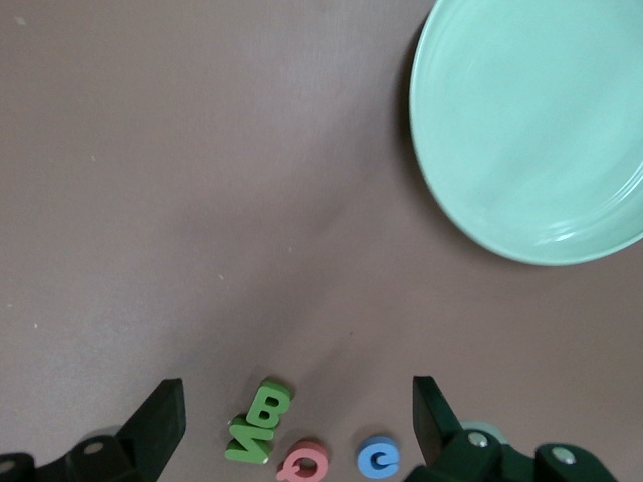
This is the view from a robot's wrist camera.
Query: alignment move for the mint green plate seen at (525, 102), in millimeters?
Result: 140 to the right / 138 up
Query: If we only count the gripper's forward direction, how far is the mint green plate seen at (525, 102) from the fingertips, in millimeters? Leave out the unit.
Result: 96
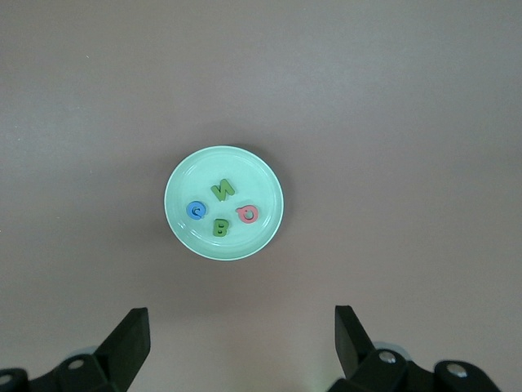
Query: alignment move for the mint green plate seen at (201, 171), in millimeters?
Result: 88 to the left / 61 up
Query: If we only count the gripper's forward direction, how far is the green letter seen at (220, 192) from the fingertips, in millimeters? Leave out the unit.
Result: 382
